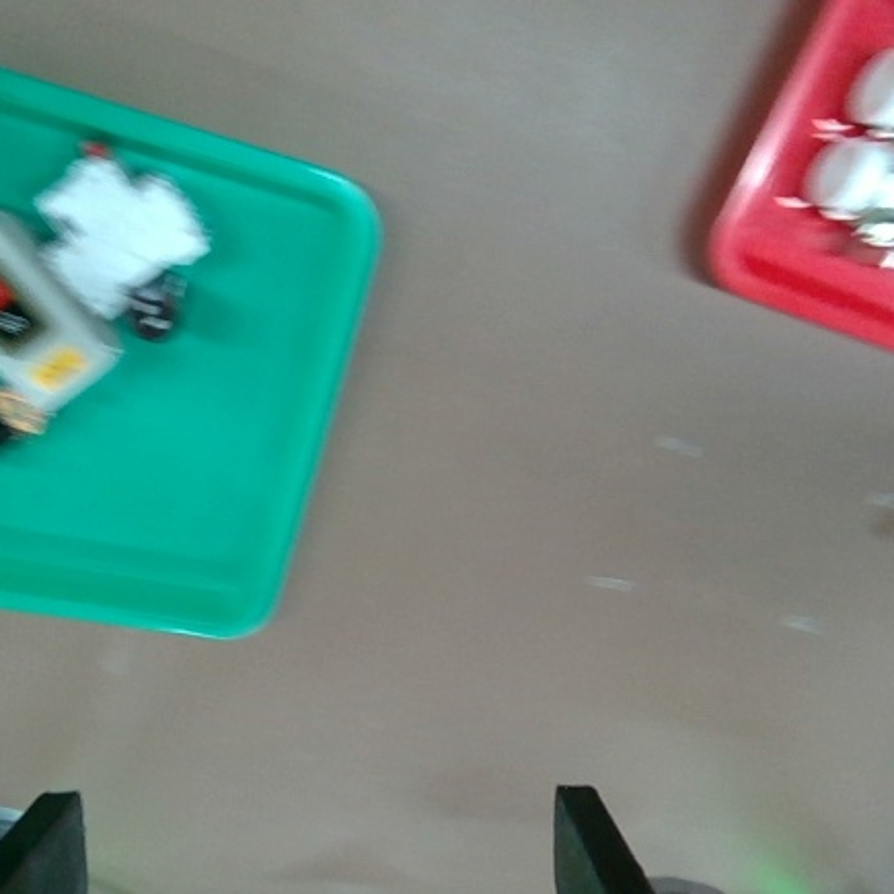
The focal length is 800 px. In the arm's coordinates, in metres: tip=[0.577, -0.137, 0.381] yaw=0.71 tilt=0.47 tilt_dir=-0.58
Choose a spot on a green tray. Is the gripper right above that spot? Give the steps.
Green tray: at (151, 514)
Spot straight below the gripper: (266, 286)
Gap right in the image ~ -0.095 m
Gap up in the image ~ -0.155 m
Image right, in the arm's axes = (cos(yaw), sin(yaw)) = (cos(0.71), sin(0.71)) = (0.758, 0.652)
Image up, in the arm's axes = (-sin(yaw), cos(yaw)) = (-0.652, 0.758)
Move = gap right * image right + gap up * image up = -0.095 * (0.758, 0.652) + (-0.155) * (-0.652, 0.758) = (0.029, -0.179) m
Target = tip + move = (0.577, -0.137) + (0.029, -0.179) = (0.606, -0.316) m
Length of the move = sqrt(0.029**2 + (-0.179)**2) = 0.181 m
Lined up (within 0.02 m)? 0.181 >= 0.02, so no
